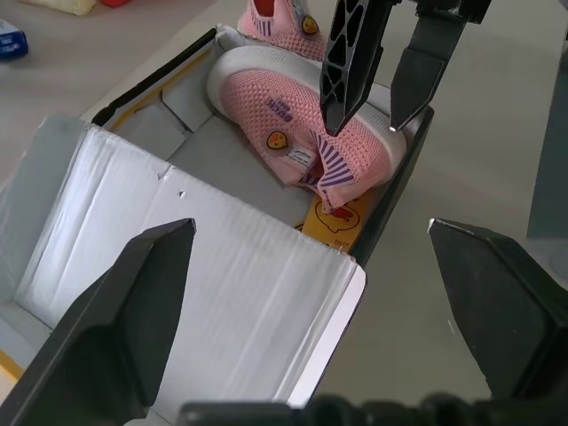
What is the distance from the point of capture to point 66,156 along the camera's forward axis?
199 millimetres

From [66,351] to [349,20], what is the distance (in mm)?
167

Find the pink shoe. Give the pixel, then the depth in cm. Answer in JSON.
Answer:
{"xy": [310, 133], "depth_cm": 24.9}

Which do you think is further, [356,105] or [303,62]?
[303,62]

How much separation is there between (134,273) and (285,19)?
0.916 feet

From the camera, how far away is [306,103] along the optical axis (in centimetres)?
23.8

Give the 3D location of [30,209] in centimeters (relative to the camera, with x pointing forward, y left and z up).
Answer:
(19.6, 14.4, 0.2)

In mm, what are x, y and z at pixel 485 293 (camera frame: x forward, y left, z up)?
(75, -44, -17)

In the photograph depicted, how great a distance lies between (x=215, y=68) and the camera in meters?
0.27

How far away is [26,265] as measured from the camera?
0.20 metres

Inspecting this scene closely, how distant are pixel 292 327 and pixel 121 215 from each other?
0.356 ft

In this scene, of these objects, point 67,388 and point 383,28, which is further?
point 383,28

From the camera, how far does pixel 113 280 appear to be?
6.5cm

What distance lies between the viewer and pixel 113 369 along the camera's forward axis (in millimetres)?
62

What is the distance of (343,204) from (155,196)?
0.401ft

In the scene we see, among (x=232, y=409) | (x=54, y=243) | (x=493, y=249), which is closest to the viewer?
(x=232, y=409)

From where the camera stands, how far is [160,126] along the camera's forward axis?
0.26 meters

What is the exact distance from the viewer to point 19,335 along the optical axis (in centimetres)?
17.8
